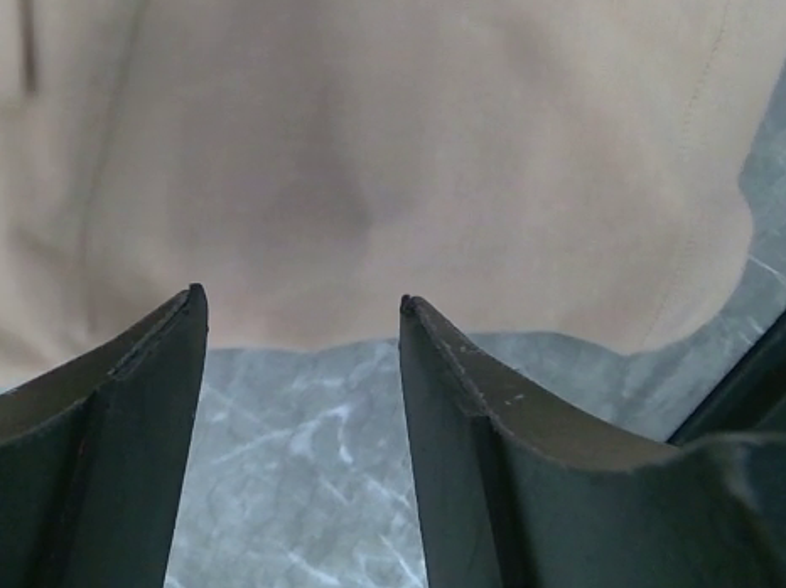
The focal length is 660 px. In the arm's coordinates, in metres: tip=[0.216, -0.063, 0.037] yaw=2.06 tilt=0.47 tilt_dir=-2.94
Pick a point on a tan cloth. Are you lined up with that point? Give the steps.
Tan cloth: pixel (317, 69)
Where the gripper would land: (291, 249)
Error right in the picture ≈ 0.007 m
Error up in the picture ≈ 0.047 m
Picture right, in the arm's axes = (cos(yaw), sin(yaw)) = (cos(2.06), sin(2.06)) = (-0.470, 0.883)
Picture up, in the arm's axes = (-sin(yaw), cos(yaw)) = (-0.883, -0.470)
Move = error right × picture right + error up × picture up = 0.007 × (-0.470, 0.883) + 0.047 × (-0.883, -0.470) = (-0.045, -0.016) m
Target = tip + move = (0.216, -0.063) + (-0.045, -0.016) = (0.171, -0.079) m
Distance to move = √((-0.045)² + (-0.016)²) = 0.048 m
Lined up (within 0.02 m)? 0.048 ≥ 0.02, so no
